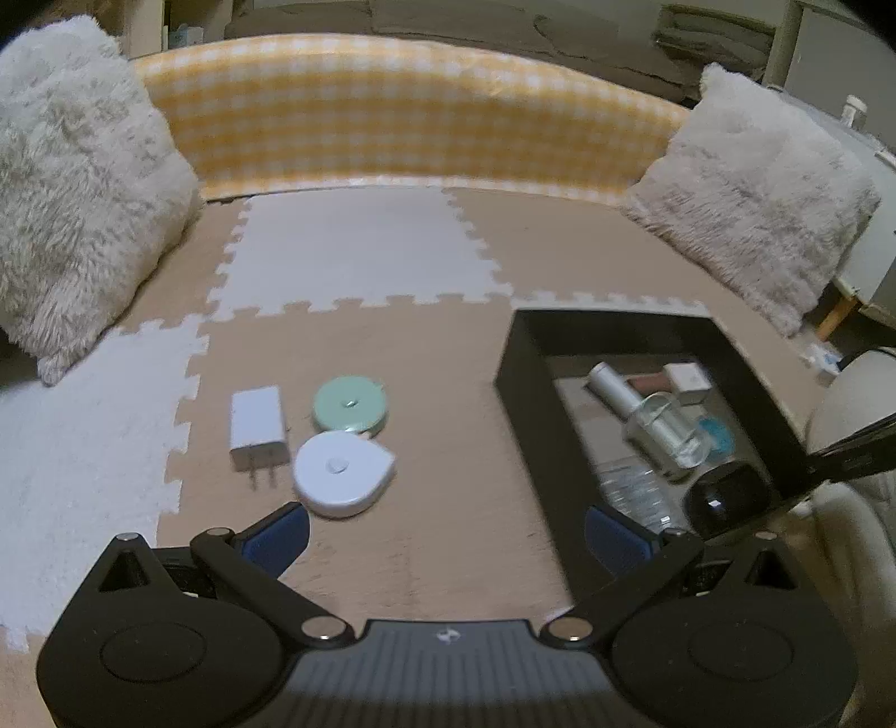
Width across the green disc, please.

1.9 inches

